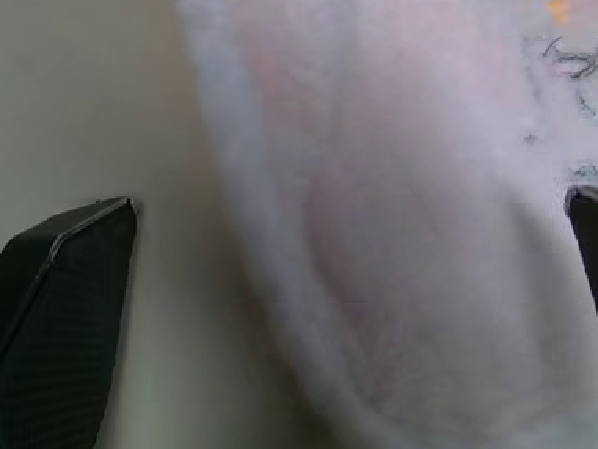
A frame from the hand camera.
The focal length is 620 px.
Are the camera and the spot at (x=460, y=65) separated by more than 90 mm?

yes

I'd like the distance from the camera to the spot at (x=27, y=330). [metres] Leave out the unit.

0.065

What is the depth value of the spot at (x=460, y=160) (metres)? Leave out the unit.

0.120

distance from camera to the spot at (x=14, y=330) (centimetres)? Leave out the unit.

6.3

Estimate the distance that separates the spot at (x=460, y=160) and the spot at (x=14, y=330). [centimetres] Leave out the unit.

8.5

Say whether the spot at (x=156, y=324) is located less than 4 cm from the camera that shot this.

no

